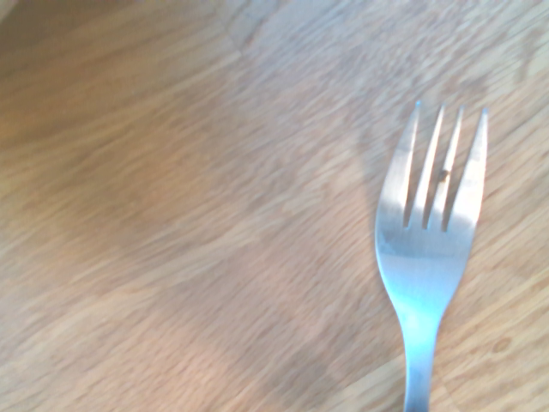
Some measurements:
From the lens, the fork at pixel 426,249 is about 16 cm away.
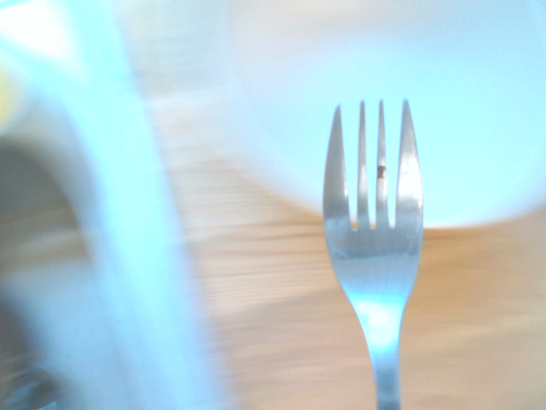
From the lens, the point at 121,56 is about 31 cm away.
